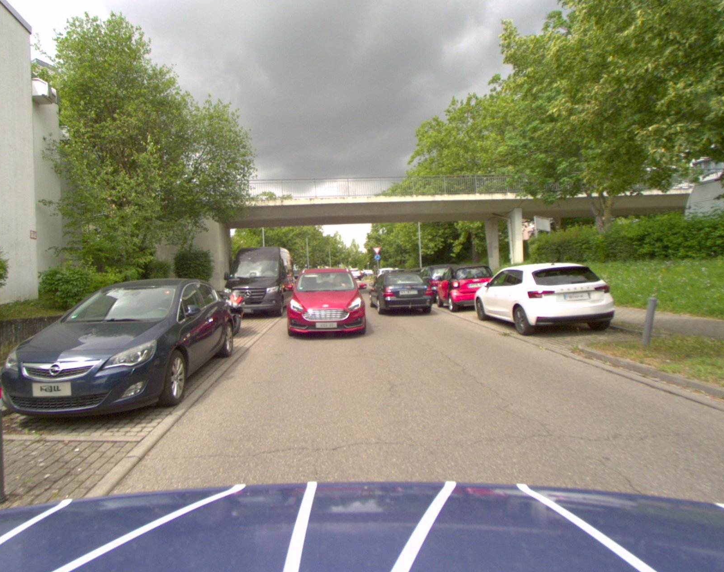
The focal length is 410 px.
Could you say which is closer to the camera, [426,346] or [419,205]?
[426,346]

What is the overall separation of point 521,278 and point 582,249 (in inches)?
415

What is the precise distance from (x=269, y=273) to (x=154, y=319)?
8.69m

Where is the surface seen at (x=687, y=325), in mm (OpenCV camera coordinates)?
(6706, 815, 9564)

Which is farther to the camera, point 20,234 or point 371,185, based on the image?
point 371,185

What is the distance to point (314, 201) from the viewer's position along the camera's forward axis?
23827 mm

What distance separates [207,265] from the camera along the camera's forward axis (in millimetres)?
20252

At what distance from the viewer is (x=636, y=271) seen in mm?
14270

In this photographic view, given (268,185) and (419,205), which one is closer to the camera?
(268,185)

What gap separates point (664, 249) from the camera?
14634 millimetres

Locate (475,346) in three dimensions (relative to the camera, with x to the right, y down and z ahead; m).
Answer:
(2.26, 1.25, 8.92)

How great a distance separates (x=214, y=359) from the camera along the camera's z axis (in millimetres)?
6279

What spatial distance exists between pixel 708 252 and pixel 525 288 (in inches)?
309

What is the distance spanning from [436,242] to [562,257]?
22166mm

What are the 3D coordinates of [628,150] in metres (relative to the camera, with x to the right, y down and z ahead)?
(3.26, -1.69, 5.55)

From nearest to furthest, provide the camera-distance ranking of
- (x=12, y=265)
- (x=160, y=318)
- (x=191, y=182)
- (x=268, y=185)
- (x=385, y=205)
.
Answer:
(x=160, y=318) → (x=12, y=265) → (x=191, y=182) → (x=268, y=185) → (x=385, y=205)

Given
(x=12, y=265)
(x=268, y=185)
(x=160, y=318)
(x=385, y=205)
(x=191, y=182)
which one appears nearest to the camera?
(x=160, y=318)

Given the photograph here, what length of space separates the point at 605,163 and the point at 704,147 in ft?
3.45

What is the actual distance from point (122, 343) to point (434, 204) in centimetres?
2322

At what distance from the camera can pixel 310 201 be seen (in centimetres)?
2339

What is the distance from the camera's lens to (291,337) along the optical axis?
9.53 metres

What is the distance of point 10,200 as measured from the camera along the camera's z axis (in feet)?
29.3

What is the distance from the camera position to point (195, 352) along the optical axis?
5.27 m
